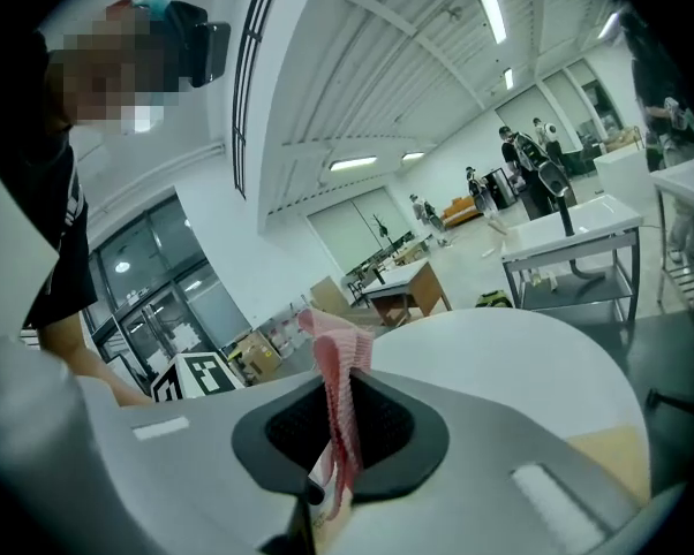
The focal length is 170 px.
Question: What's the camera's distance to point x=228, y=322? Roughly is fine.
Answer: about 3.2 m

Question: Of the two, point x=240, y=158 and point x=308, y=268, which one is farther back?
Answer: point x=308, y=268

Question: Point x=473, y=213 or point x=296, y=276, which one's closer?
Answer: point x=296, y=276

Question: What depth does the camera see point x=261, y=290 at? Roughly is fine.
Answer: about 3.5 m

Question: For this image, determine the depth of point x=467, y=283. Roughly is fine.
Answer: about 2.1 m

